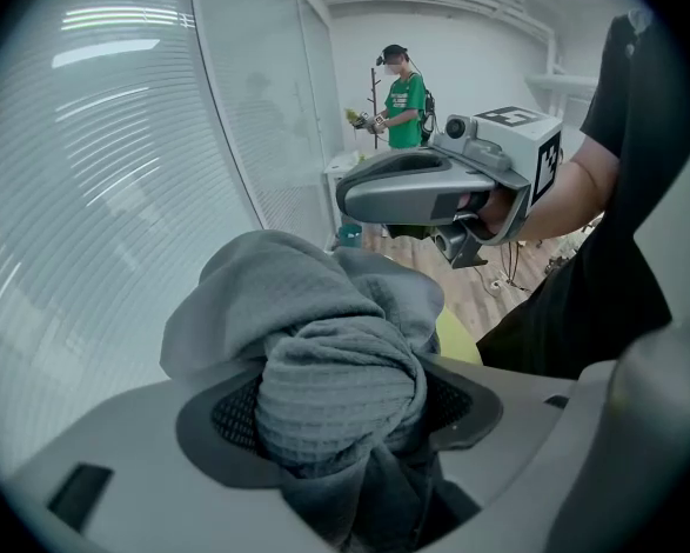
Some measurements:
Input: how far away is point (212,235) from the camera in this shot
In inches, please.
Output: 19.3 inches
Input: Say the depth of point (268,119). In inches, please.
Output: 24.7 inches
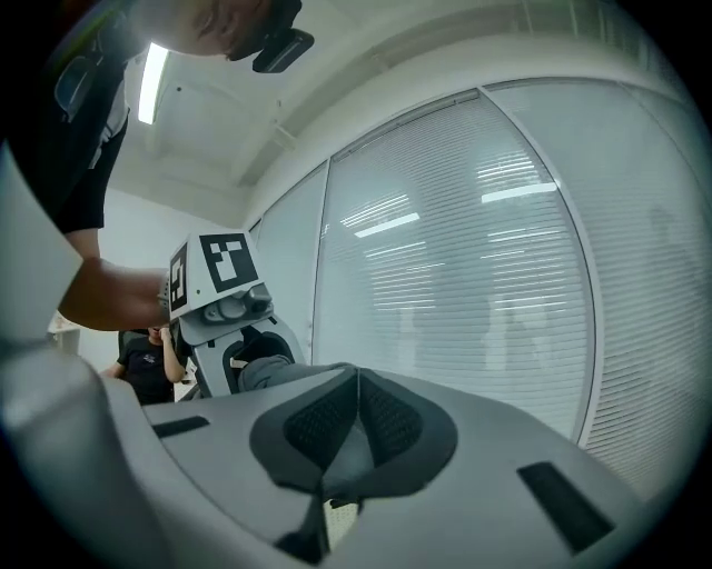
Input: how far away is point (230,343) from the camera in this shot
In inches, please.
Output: 5.5 inches
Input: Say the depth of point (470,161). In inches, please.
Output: 20.4 inches
